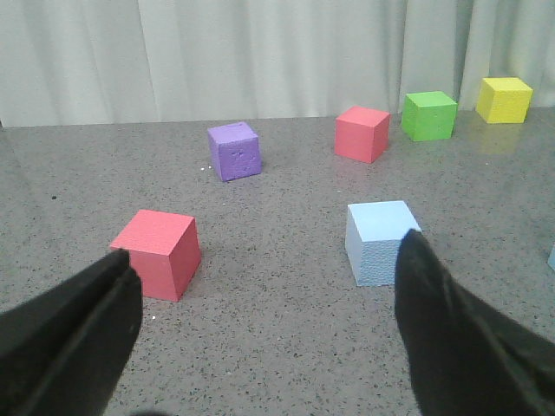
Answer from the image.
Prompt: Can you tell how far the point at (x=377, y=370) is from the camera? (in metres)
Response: I'd estimate 0.347 metres.

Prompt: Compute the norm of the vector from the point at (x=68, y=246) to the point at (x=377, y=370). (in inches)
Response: That's roughly 14.2 inches.

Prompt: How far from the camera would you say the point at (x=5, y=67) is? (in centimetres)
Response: Approximately 73.4 centimetres.

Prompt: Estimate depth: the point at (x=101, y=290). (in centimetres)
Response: It's roughly 8.7 centimetres from the lens.

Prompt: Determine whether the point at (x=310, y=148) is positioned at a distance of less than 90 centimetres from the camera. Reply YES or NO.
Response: YES

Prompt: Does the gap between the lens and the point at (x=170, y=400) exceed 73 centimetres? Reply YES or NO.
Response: NO

